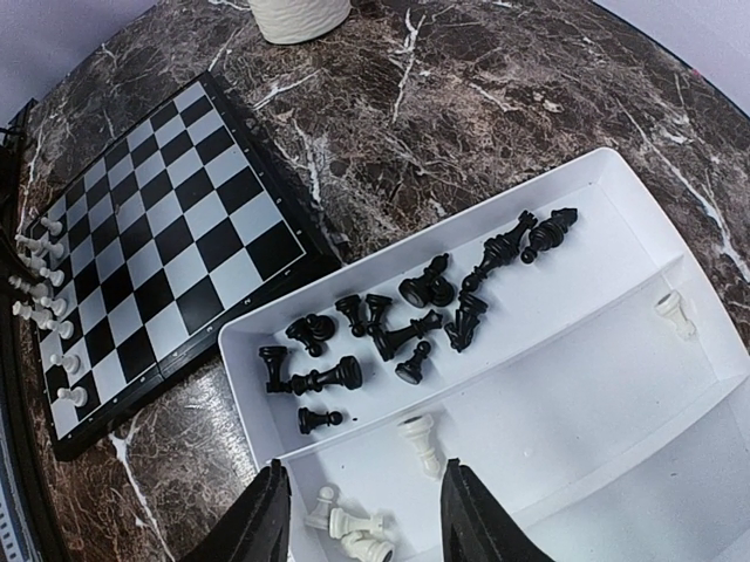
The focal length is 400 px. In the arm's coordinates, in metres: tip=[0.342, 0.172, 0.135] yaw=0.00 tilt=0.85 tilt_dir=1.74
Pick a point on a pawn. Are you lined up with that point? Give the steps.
Pawn: pixel (308, 420)
Going straight down, the gripper lands at: (409, 459)
Gap right in the picture: about -0.055 m
Gap up in the picture: about 0.021 m
Picture right, in the arm's axes = (cos(yaw), sin(yaw)) = (cos(0.00), sin(0.00)) = (1.000, 0.000)
Picture up, in the arm's axes = (-sin(yaw), cos(yaw)) = (0.000, 1.000)
Move = gap right * picture right + gap up * picture up = -0.055 * (1.000, 0.000) + 0.021 * (0.000, 1.000) = (-0.055, 0.021) m
Goal = tip + move = (0.342, 0.172) + (-0.055, 0.021) = (0.287, 0.193) m
Distance to move = sqrt((-0.055)^2 + 0.021^2) = 0.059 m
Lined up (within 0.02 m)? 0.059 >= 0.02, so no
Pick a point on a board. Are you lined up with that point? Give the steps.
Board: pixel (185, 233)
Going straight down, the gripper lands at: (409, 459)
Gap right in the picture: about -0.158 m
Gap up in the picture: about 0.151 m
Picture right, in the arm's axes = (cos(yaw), sin(yaw)) = (cos(0.00), sin(0.00)) = (1.000, 0.000)
Picture up, in the arm's axes = (-sin(yaw), cos(yaw)) = (0.000, 1.000)
Move = gap right * picture right + gap up * picture up = -0.158 * (1.000, 0.000) + 0.151 * (0.000, 1.000) = (-0.158, 0.151) m
Goal = tip + move = (0.342, 0.172) + (-0.158, 0.151) = (0.184, 0.323) m
Distance to move = sqrt((-0.158)^2 + 0.151^2) = 0.219 m
Lined up (within 0.02 m)? 0.219 >= 0.02, so no
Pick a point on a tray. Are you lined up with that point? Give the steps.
Tray: pixel (602, 424)
Going straight down, the gripper lands at: (409, 459)
Gap right in the picture: about 0.111 m
Gap up in the picture: about 0.010 m
Picture right, in the arm's axes = (cos(yaw), sin(yaw)) = (cos(0.00), sin(0.00)) = (1.000, 0.000)
Picture up, in the arm's axes = (-sin(yaw), cos(yaw)) = (0.000, 1.000)
Move = gap right * picture right + gap up * picture up = 0.111 * (1.000, 0.000) + 0.010 * (0.000, 1.000) = (0.111, 0.010) m
Goal = tip + move = (0.342, 0.172) + (0.111, 0.010) = (0.453, 0.182) m
Distance to move = sqrt(0.111^2 + 0.010^2) = 0.111 m
Lined up (within 0.02 m)? 0.111 >= 0.02, so no
